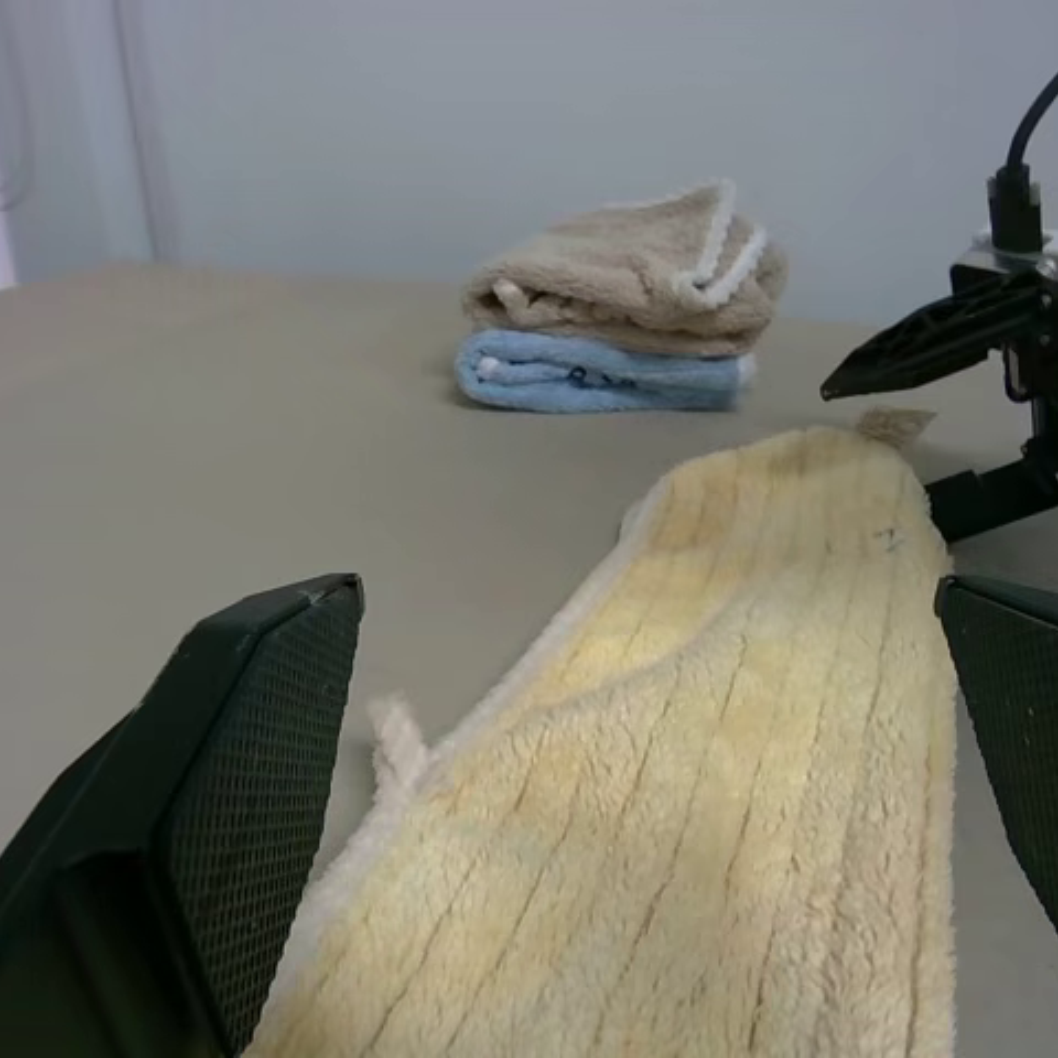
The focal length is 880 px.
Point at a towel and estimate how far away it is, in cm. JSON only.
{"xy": [675, 276], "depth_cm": 42.3}
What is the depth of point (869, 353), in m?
0.292
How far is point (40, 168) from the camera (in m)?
0.907
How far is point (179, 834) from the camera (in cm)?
6.0
